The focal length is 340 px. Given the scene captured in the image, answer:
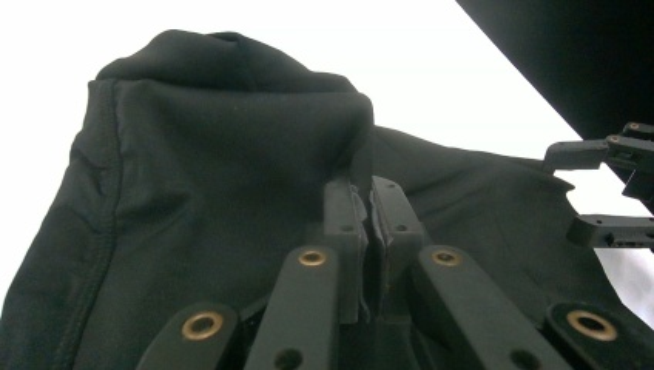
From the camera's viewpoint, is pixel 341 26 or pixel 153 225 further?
pixel 341 26

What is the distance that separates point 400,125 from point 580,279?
183mm

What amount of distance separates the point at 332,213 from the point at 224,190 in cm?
10.5

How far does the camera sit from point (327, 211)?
9.2cm

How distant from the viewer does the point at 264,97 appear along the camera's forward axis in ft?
0.58

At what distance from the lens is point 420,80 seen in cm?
31.5

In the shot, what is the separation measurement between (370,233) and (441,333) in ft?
0.11

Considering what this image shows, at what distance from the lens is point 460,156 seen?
0.27 meters

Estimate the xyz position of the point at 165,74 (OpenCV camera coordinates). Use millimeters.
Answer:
(-86, -59, 177)

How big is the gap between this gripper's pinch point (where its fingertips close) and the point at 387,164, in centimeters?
13.8

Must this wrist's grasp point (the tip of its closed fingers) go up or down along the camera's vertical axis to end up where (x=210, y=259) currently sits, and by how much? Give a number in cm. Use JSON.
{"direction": "down", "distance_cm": 3.0}

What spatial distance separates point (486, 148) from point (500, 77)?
140 mm

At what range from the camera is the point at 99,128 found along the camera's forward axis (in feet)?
0.55

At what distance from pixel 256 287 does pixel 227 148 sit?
0.07 m

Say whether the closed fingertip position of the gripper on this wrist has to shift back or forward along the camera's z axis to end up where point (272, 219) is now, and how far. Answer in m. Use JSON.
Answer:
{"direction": "forward", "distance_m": 0.067}

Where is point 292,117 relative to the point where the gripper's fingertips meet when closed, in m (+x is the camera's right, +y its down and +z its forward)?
(-0.028, -0.043, 0.061)

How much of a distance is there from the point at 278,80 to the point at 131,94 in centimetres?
7.6

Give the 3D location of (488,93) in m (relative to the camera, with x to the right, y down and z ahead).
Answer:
(0.175, -0.100, 0.362)

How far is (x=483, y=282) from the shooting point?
65 mm

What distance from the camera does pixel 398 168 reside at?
24.7cm

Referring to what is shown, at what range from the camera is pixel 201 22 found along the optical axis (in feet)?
0.74

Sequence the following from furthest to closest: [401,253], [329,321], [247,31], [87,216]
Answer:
[247,31] → [87,216] → [401,253] → [329,321]

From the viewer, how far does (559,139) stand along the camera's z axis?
0.38m

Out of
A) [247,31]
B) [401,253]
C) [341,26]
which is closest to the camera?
[401,253]

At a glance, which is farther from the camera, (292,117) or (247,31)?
(247,31)

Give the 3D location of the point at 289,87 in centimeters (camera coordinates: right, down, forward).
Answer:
(-2.1, -5.4, 18.4)
